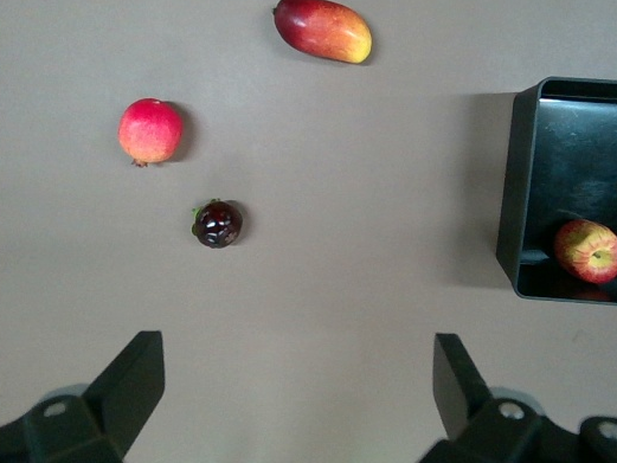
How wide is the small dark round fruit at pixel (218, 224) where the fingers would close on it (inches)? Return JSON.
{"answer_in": 2.3}
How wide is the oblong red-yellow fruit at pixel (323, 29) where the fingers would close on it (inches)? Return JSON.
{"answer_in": 2.5}
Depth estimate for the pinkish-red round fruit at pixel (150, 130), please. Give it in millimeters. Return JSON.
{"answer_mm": 546}
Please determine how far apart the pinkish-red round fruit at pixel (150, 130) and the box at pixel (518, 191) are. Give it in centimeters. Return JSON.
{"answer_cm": 43.3}
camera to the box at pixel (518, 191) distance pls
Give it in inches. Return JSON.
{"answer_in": 20.4}
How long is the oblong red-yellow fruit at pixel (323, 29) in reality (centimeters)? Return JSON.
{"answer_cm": 11.9}
